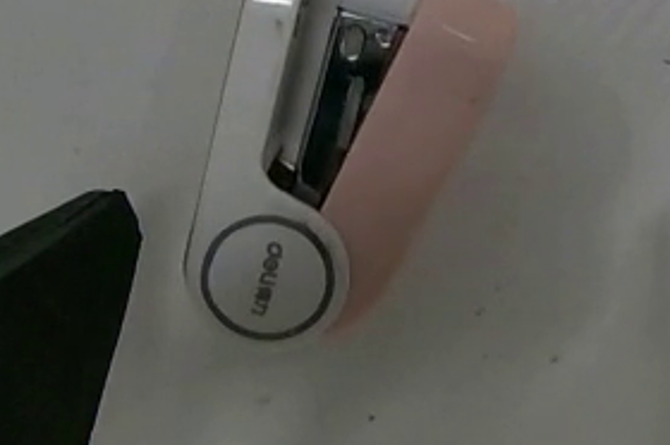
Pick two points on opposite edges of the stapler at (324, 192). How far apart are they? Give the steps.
Physical size ~ 5.4 cm
Opposite edges: (279, 342), (379, 17)
Size in pixels = sqrt((379 - 279)**2 + (342 - 17)**2) = 340 px
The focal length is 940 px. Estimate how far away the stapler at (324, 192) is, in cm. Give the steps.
Depth = focal length * physical size / size in pixels = 940 * 5.4 / 340 = 14.9 cm
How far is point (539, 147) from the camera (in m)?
0.172
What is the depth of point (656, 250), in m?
0.177
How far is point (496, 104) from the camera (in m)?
0.171
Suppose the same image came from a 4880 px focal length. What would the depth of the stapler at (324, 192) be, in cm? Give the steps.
Depth = focal length * physical size / size in pixels = 4880 * 5.4 / 340 = 77.5 cm
